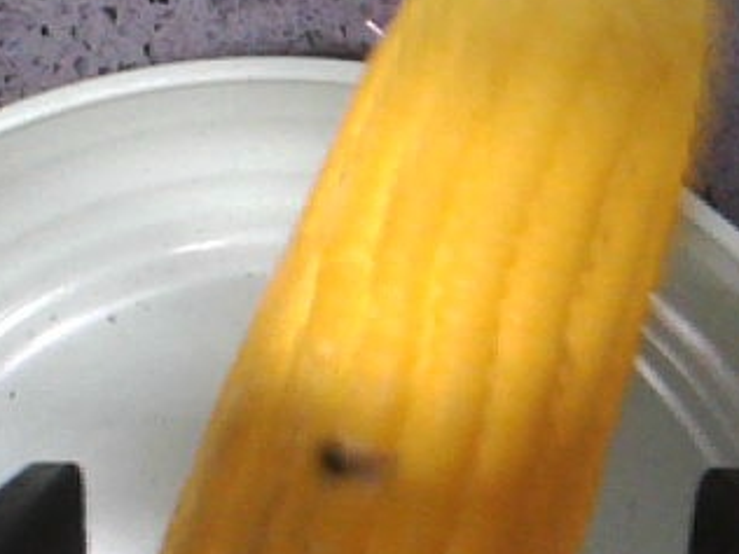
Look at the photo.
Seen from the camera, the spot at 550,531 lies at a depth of 14 centimetres.
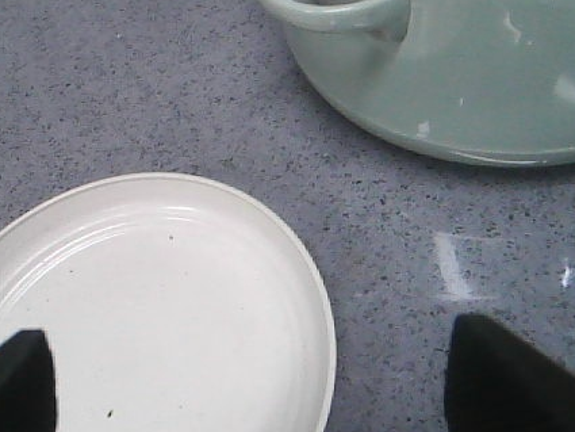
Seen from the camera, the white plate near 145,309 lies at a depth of 33 centimetres.
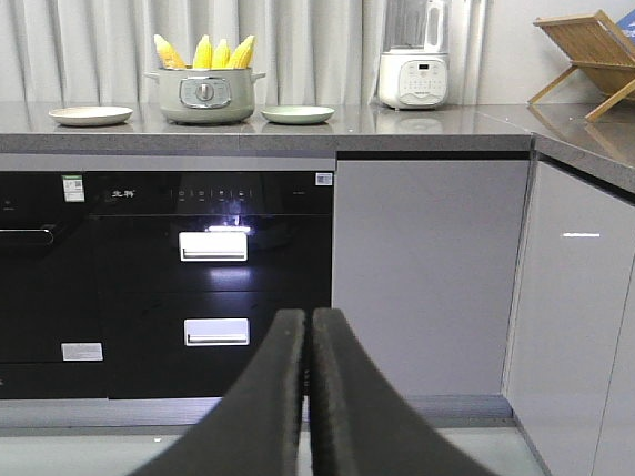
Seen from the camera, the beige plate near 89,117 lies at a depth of 129 centimetres.
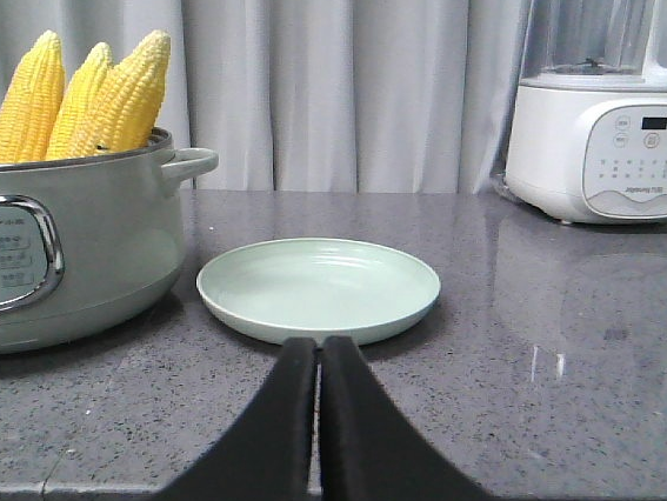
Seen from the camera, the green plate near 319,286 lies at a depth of 51 centimetres.
